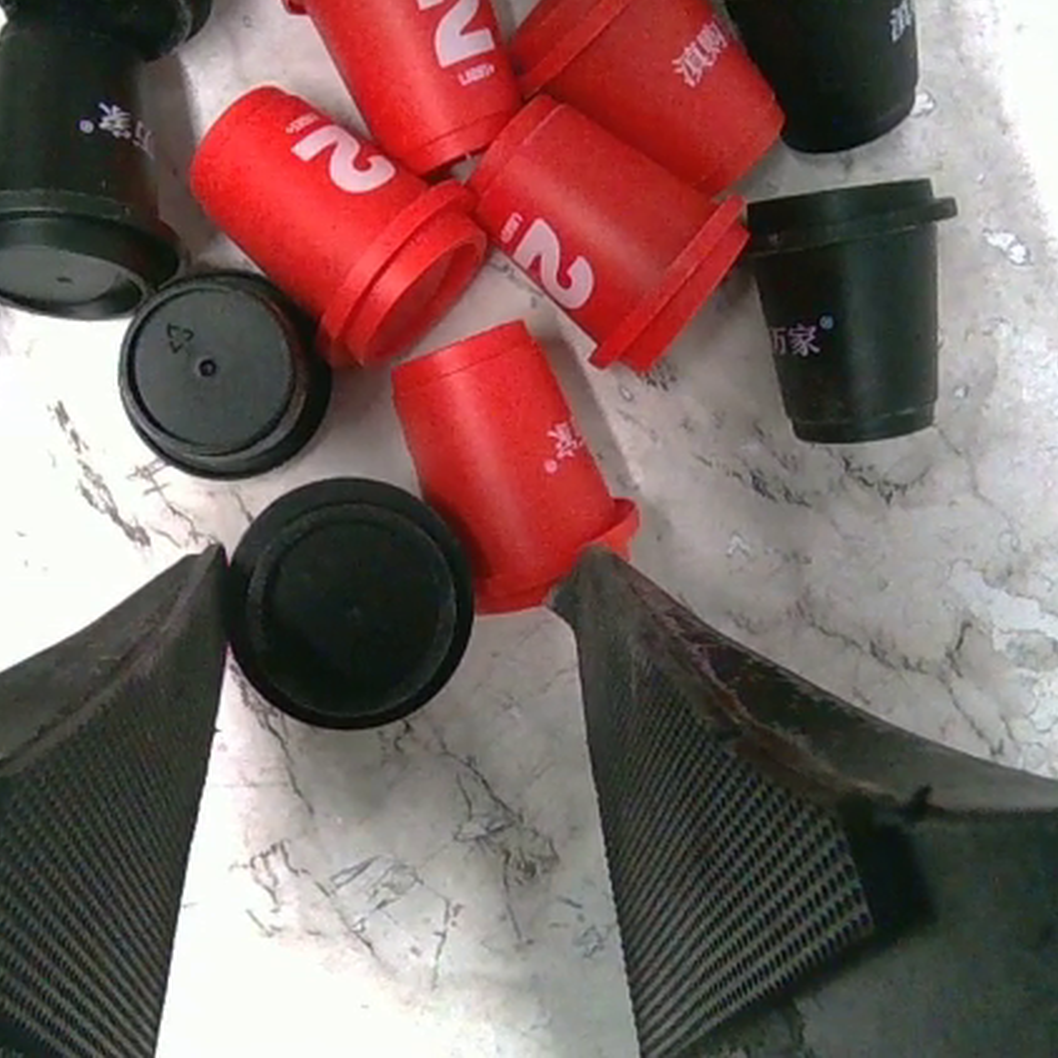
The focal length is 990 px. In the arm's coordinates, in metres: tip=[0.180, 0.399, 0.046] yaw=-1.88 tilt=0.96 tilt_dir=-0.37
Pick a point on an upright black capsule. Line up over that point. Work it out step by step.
Upright black capsule: at (349, 602)
Where the gripper would land: (379, 581)
Error right in the picture: about -0.004 m
Error up in the picture: about -0.002 m
Picture right, in the arm's axes = (cos(yaw), sin(yaw)) = (cos(-1.88), sin(-1.88)) = (-0.304, -0.953)
Picture up, in the arm's axes = (-sin(yaw), cos(yaw)) = (0.953, -0.304)
Move = error right * picture right + error up * picture up = -0.004 * (-0.304, -0.953) + (-0.002) * (0.953, -0.304) = (-0.001, 0.004) m
New position = tip + move = (0.180, 0.399) + (-0.001, 0.004) = (0.179, 0.403) m
Distance to move = sqrt((-0.001)^2 + 0.004^2) = 0.004 m
Lined up already (within 0.02 m)? 0.004 < 0.02, so yes
